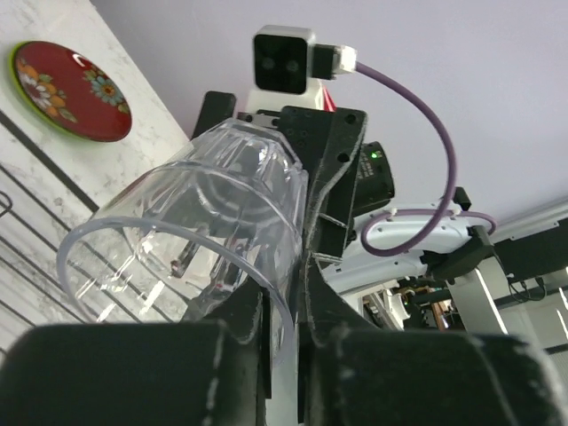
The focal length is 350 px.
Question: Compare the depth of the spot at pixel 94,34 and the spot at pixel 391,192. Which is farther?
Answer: spot at pixel 94,34

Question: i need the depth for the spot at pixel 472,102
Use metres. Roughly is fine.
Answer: 0.69

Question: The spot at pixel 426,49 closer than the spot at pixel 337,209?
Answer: no

